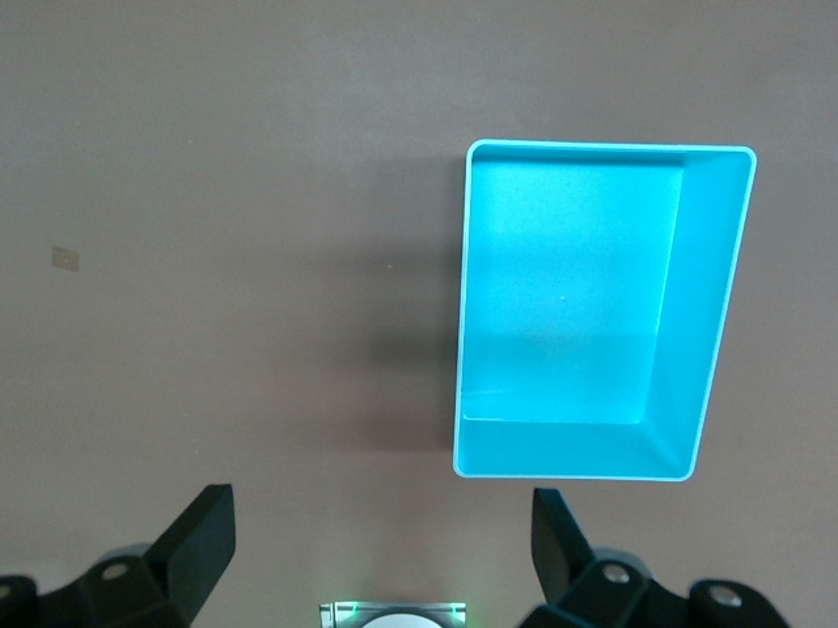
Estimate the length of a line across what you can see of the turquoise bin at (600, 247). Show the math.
Actual size ≈ 25.4 cm
Opposite edges: (461, 305), (724, 317)
Size in pixels = √((724 − 461)² + (317 − 305)²) = 263 px
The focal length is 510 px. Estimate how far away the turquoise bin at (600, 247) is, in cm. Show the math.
Distance = focal length × actual size ÷ size in pixels = 510 × 25.4 ÷ 263 = 49.3 cm
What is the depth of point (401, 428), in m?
0.603
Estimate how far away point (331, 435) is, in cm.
60.7
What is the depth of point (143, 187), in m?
0.524
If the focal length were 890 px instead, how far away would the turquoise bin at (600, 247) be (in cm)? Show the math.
Distance = focal length × actual size ÷ size in pixels = 890 × 25.4 ÷ 263 = 86.0 cm
